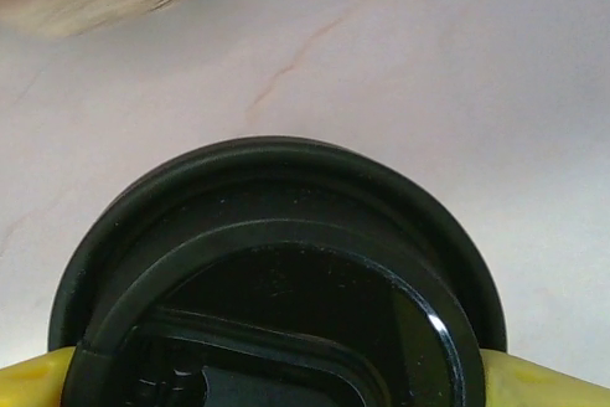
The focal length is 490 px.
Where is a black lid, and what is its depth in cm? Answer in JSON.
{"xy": [275, 310], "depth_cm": 8.0}
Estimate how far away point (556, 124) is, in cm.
23.3
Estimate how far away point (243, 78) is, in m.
0.236
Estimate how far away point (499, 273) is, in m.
0.242
